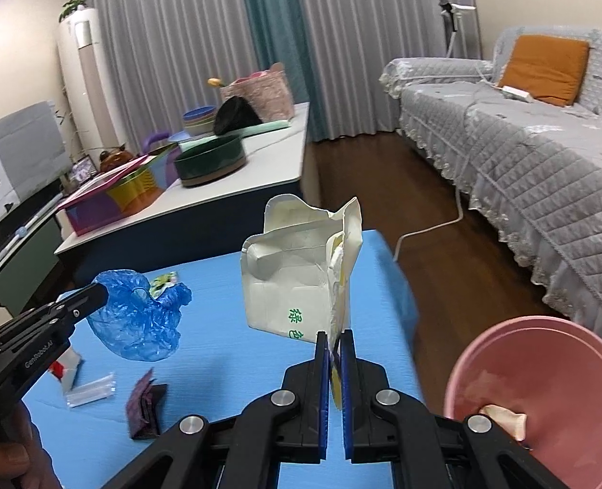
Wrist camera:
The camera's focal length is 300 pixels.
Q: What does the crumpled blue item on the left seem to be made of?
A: Thin plastic
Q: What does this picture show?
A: A black gripper holds a crumpled pale paper item over a blue table with bits of litter on it, in a living room with a sofa, curtains and a pink tub.
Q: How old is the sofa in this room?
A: I can't tell the sofa's age from a photo.
Q: Which is the more distant of the crumpled white paper carton at x=300, y=272 and the pink bin at x=545, y=397?
A: The pink bin.
Q: is the point at x=171, y=222 nearer to camera compared to the point at x=306, y=265
Answer yes or no.
A: No.
Q: What depth would a depth sensor at the camera report for the dark pink wrapper at x=144, y=404? Answer in metres.
A: Around 0.242 m.
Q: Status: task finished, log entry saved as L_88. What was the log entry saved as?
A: The log entry was saved as L_88.
Q: Depth of the grey sofa at x=574, y=171 from the viewer? Answer in metres.
A: Around 0.365 m.
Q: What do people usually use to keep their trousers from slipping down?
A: A belt
